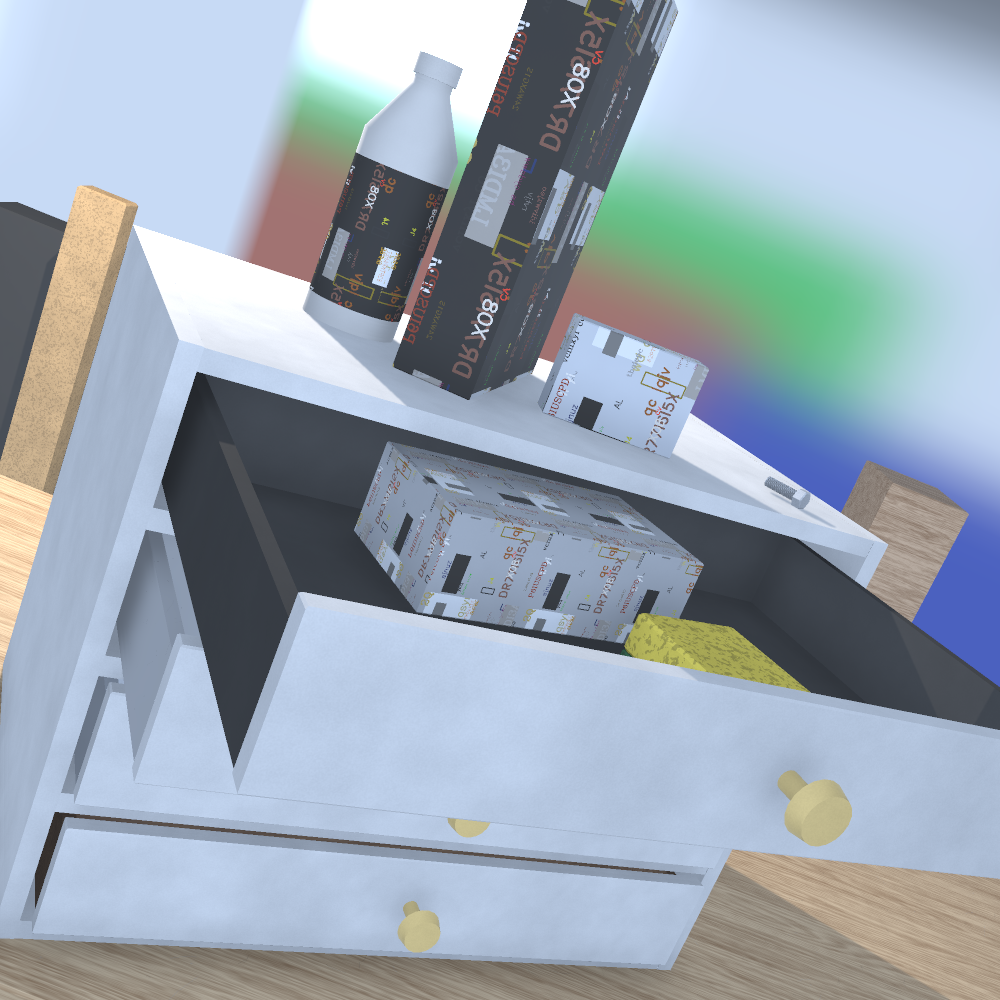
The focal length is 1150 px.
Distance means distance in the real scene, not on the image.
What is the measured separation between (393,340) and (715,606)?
293mm

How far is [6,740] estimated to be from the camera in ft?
2.629

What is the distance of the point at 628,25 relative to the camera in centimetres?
67.6

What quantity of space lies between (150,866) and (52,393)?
1.538 metres

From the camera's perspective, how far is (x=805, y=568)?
0.815m

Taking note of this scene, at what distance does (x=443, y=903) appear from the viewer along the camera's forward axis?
2.499ft

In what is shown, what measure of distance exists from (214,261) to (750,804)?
1.801 feet

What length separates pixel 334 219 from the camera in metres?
0.760

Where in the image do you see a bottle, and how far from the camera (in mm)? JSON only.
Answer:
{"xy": [388, 207], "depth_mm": 738}

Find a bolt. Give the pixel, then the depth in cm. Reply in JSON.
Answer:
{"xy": [793, 495], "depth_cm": 78.8}

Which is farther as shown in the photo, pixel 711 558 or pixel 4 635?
pixel 4 635

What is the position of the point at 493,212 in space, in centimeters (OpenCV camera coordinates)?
(-0.4, -17.0, 67.9)

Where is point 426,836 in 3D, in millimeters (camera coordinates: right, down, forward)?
(-47, 215, 734)

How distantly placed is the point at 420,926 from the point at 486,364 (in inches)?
13.99

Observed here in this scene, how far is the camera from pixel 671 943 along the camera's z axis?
33.76 inches

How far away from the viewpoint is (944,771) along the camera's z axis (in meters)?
0.516

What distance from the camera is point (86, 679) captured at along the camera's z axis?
2.041 feet

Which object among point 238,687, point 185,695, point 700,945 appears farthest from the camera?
point 700,945

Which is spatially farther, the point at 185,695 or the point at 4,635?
the point at 4,635
